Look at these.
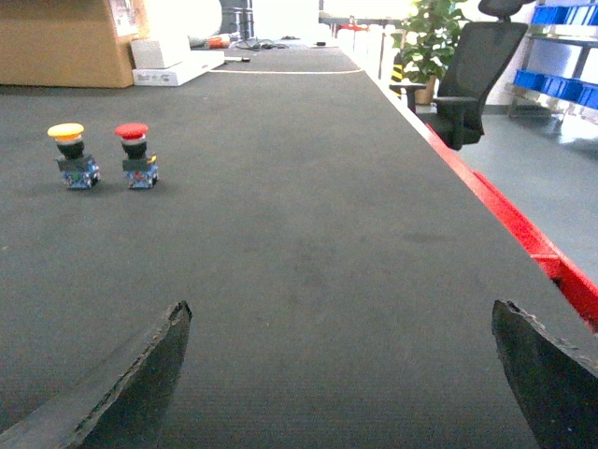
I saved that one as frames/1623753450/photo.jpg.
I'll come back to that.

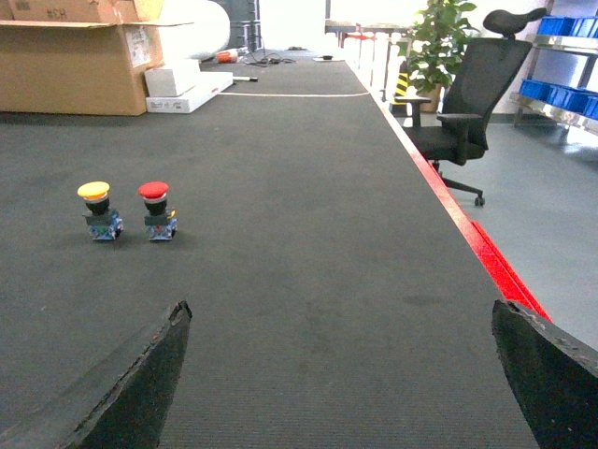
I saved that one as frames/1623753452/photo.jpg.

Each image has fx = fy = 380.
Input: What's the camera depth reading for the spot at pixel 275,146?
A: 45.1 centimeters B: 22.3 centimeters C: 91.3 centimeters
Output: C
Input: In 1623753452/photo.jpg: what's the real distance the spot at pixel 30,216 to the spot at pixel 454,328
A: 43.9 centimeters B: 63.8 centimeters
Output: B
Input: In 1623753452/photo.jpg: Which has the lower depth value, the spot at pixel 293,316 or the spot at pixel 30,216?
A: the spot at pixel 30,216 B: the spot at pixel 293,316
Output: B
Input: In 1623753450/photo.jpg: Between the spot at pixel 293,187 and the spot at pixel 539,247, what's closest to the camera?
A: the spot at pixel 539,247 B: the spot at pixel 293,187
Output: A
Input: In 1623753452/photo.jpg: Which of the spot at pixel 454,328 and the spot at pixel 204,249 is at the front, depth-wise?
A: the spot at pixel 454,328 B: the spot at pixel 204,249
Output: A
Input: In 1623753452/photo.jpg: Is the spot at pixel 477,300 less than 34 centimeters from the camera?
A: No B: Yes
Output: A
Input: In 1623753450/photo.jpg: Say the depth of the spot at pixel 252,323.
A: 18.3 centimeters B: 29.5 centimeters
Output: B
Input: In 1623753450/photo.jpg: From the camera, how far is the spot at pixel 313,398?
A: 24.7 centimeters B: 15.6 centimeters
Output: A
